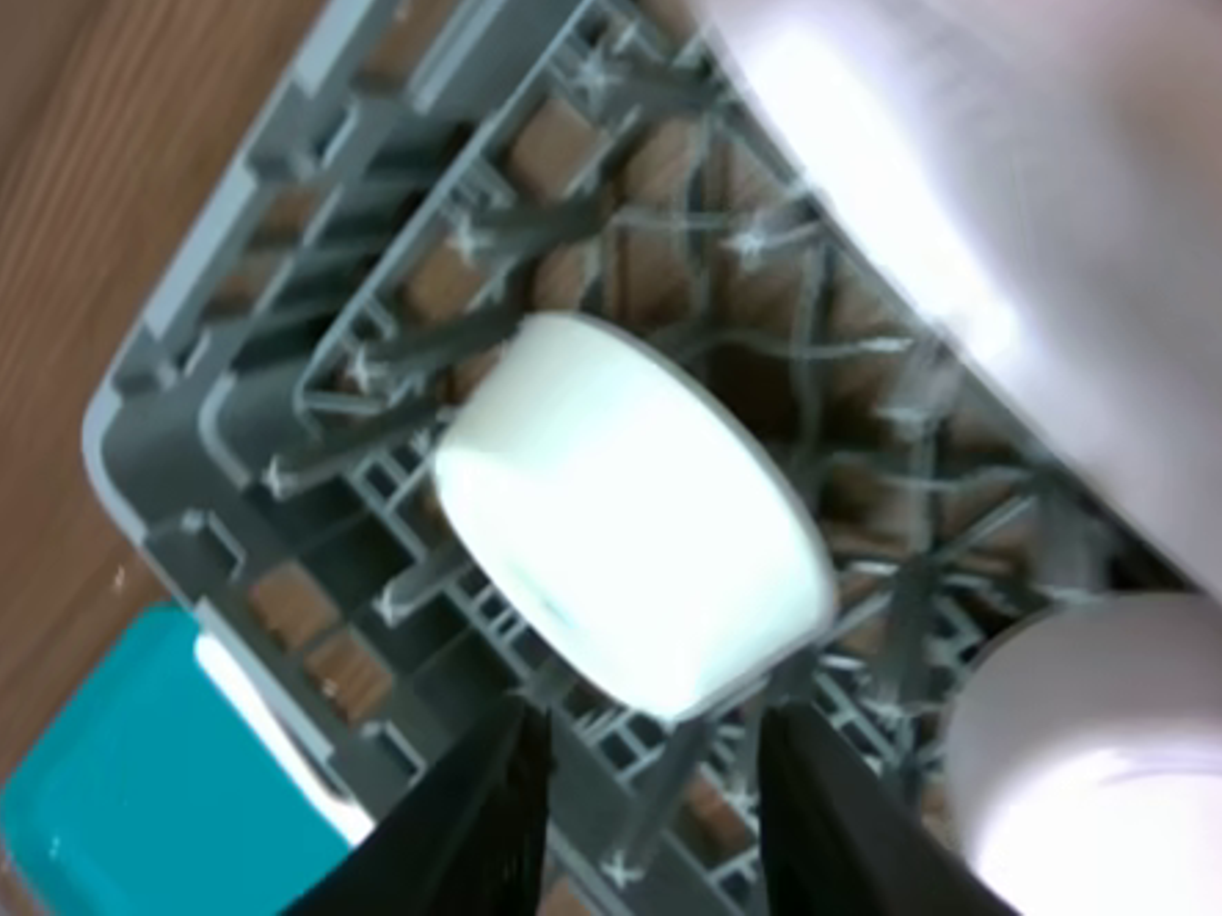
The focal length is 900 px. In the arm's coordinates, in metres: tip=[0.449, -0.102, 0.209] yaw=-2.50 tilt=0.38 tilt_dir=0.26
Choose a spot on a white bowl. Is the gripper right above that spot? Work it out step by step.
White bowl: at (630, 517)
Spot straight below the gripper: (883, 355)
Gap right in the image ≈ -0.051 m
Gap up in the image ≈ -0.030 m
Image right, in the arm's axes = (cos(yaw), sin(yaw)) = (cos(-2.50), sin(-2.50)) = (-0.801, -0.598)
Image up, in the arm's axes = (-sin(yaw), cos(yaw)) = (0.598, -0.801)
Move = gap right × image right + gap up × image up = -0.051 × (-0.801, -0.598) + (-0.030) × (0.598, -0.801) = (0.023, 0.055) m
Target = tip + move = (0.449, -0.102) + (0.023, 0.055) = (0.472, -0.047) m
Length of the move = √(0.023² + 0.055²) = 0.060 m
Lined up (within 0.02 m)? 0.060 ≥ 0.02, so no
